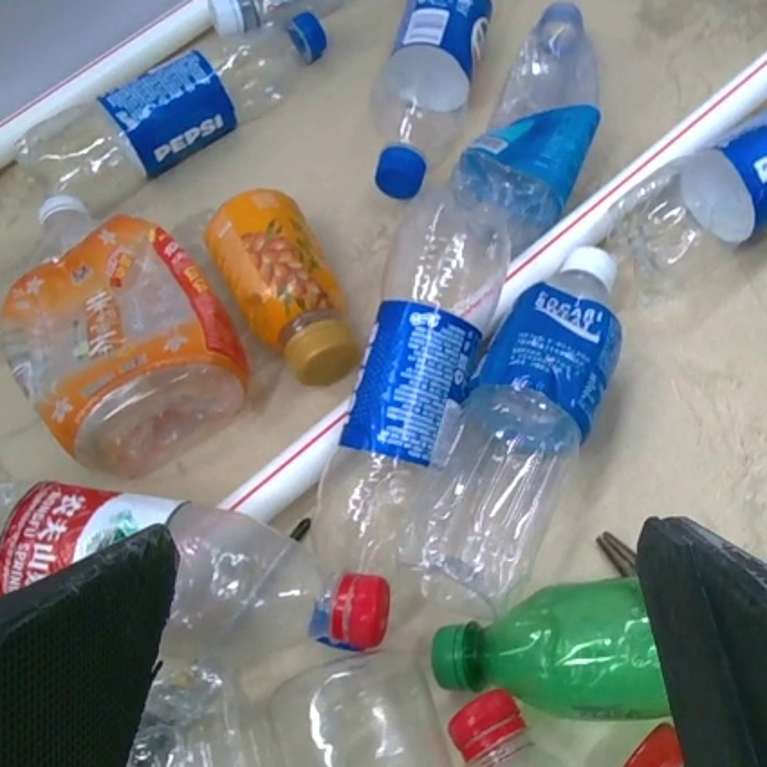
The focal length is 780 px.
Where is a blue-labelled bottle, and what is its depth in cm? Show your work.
Location: (121, 136)
Edges: (41, 185), (325, 34)
Span in pixels = sqrt((325 - 41)^2 + (185 - 34)^2) = 322 px
Actual span ≈ 23.0 cm
Depth = focal length * actual span / span in pixels = 780 * 23.0 / 322 = 55.7 cm
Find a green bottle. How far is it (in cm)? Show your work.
Location: (569, 650)
Edges: (540, 590), (553, 713)
Span in pixels = sqrt((553 - 540)^2 + (713 - 590)^2) = 124 px
Actual span ≈ 5.2 cm
Depth = focal length * actual span / span in pixels = 780 * 5.2 / 124 = 32.7 cm
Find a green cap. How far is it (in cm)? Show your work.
Location: (457, 641)
Edges: (458, 625), (458, 690)
Span in pixels = 690 - 625 = 65 px
Actual span ≈ 2.9 cm
Depth = focal length * actual span / span in pixels = 780 * 2.9 / 65 = 34.8 cm
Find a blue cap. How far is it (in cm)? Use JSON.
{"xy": [399, 168], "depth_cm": 48.4}
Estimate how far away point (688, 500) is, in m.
0.406
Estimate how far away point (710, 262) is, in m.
0.468
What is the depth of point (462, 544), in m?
0.347
